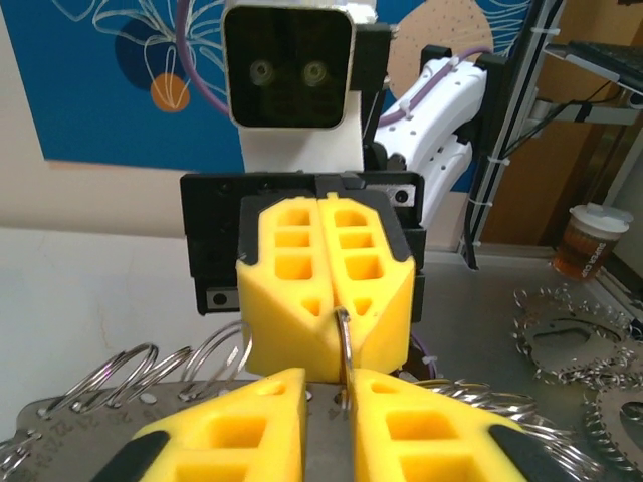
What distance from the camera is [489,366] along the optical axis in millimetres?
551

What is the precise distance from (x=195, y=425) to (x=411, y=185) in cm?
13.3

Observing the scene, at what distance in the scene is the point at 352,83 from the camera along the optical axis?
14.7 cm

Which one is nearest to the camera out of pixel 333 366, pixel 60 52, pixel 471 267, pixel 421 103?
pixel 333 366

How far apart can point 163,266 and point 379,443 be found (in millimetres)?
669

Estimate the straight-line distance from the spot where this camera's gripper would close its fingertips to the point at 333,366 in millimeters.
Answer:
7

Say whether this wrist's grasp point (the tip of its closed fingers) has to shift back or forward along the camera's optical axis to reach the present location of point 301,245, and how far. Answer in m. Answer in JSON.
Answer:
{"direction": "forward", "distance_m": 0.030}

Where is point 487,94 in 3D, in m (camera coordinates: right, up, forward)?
(0.173, 0.152, 0.410)

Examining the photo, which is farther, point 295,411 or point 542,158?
point 542,158

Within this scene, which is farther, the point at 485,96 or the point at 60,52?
the point at 60,52

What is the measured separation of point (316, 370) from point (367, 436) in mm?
32

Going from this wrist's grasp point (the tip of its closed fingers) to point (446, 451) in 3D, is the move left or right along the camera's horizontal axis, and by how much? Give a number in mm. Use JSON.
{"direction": "right", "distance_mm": 17}

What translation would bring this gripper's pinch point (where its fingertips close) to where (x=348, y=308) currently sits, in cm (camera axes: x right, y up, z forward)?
(0.5, 1.8, 0.4)

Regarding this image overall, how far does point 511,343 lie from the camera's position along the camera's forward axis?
0.591 meters

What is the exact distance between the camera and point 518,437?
6.1 cm

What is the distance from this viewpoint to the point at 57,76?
617 millimetres

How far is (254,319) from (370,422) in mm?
48

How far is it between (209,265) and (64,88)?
643mm

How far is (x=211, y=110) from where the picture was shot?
2.139ft

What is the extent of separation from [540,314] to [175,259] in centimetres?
62.0

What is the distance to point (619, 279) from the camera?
0.766 metres

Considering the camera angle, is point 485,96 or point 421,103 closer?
point 421,103

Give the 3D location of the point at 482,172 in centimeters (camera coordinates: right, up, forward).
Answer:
(28.5, 12.1, 69.9)

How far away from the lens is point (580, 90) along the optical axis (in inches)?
25.59

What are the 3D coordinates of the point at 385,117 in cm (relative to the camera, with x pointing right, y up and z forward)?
(5.6, 11.0, 35.3)

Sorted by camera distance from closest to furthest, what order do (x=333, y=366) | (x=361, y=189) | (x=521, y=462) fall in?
(x=521, y=462) < (x=333, y=366) < (x=361, y=189)

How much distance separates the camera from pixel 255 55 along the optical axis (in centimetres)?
12.6
